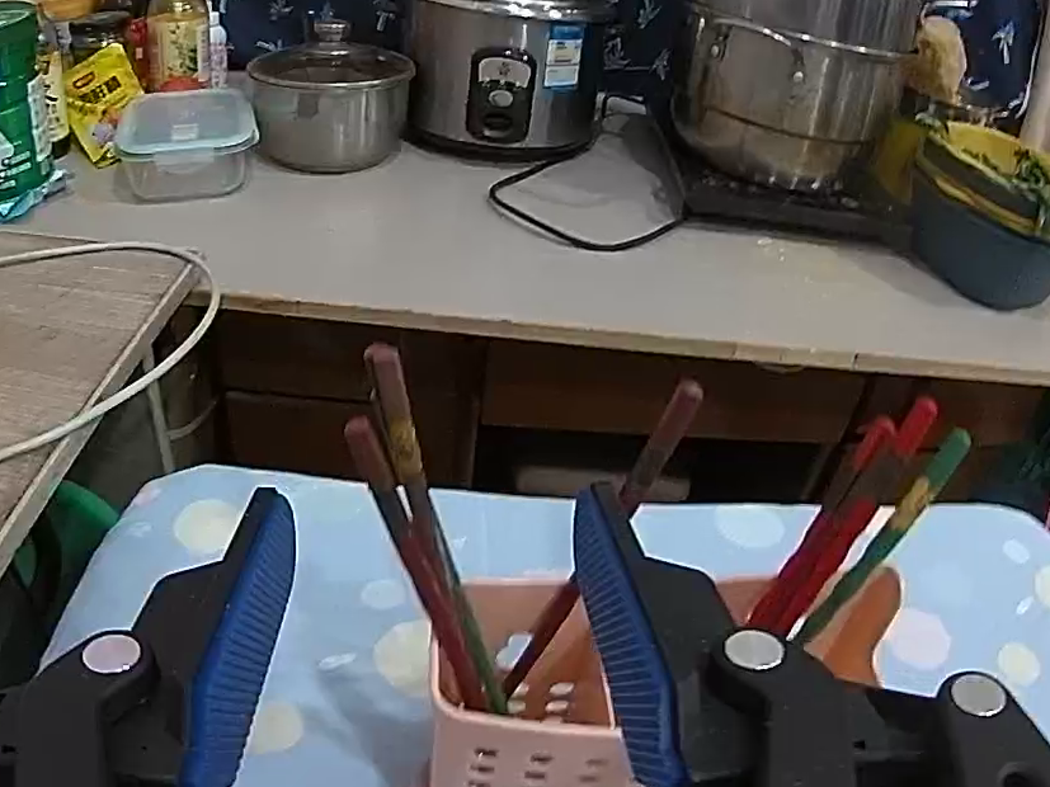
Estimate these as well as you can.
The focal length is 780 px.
> Which way in the image, up or down, should the robot move the rice cooker seen at (503, 46) to put it at the pink utensil holder seen at (531, 758)?
down
> Does the width of the small lidded pot seen at (328, 102) exceed 40 cm?
no
> Destination is the green tin seen at (1, 108). Moving the pink utensil holder seen at (531, 758) there: closer to the camera or farther from the camera?
farther
> I need the small lidded pot seen at (328, 102) at the steel steamer seen at (803, 33). Do I move it left or right in the picture?
right
